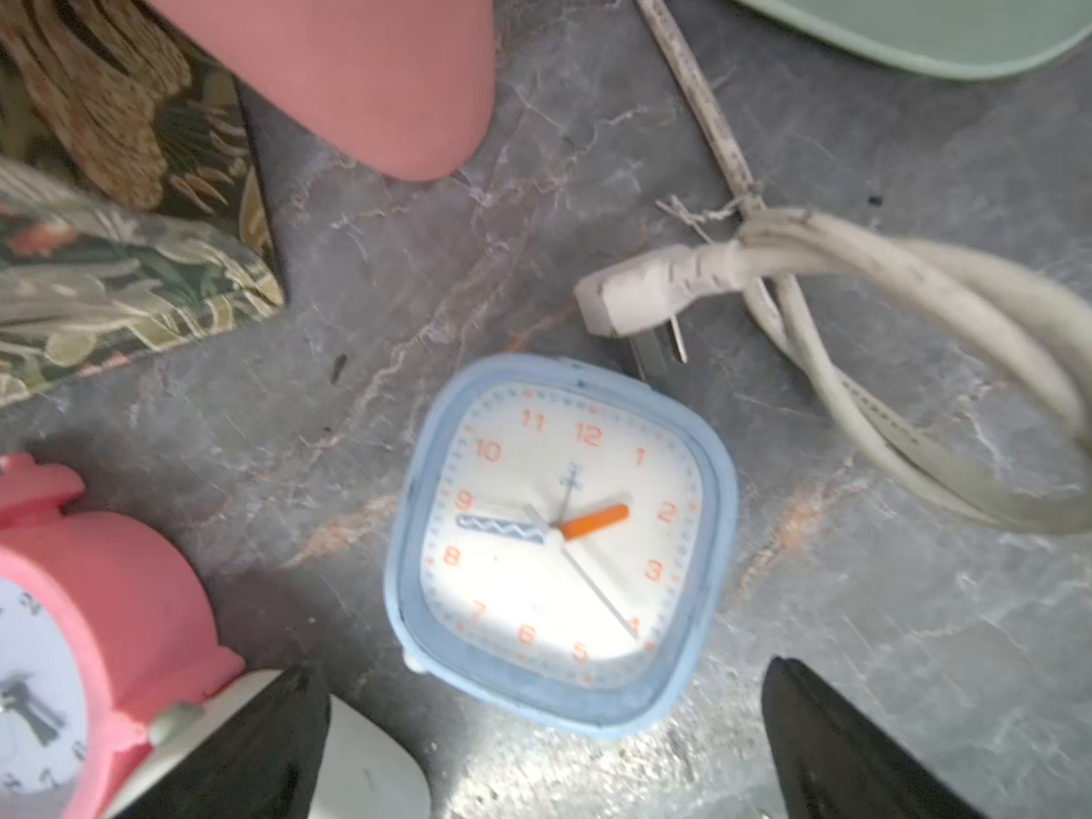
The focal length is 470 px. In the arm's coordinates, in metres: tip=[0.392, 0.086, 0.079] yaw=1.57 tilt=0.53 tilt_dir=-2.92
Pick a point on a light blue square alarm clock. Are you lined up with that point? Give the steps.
Light blue square alarm clock: pixel (563, 544)
Where the gripper would land: (566, 612)
Error right in the picture: about -0.001 m
Error up in the picture: about 0.019 m
Picture right, in the arm's axes = (cos(yaw), sin(yaw)) = (cos(1.57), sin(1.57)) = (0.001, 1.000)
Picture up, in the arm's axes = (-sin(yaw), cos(yaw)) = (-1.000, 0.001)
Move = error right * picture right + error up * picture up = -0.001 * (0.001, 1.000) + 0.019 * (-1.000, 0.001) = (-0.019, -0.001) m
Target = tip + move = (0.392, 0.086) + (-0.019, -0.001) = (0.373, 0.085) m
Distance to move = sqrt((-0.019)^2 + (-0.001)^2) = 0.019 m
Lined up (within 0.02 m)? 0.019 < 0.02, so yes
